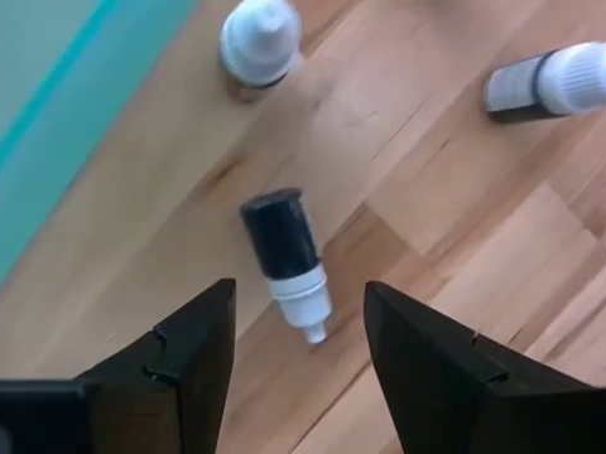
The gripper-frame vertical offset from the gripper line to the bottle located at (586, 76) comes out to 57 millimetres up.
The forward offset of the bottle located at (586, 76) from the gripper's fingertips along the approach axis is 10 millimetres.
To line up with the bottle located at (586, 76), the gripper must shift right.
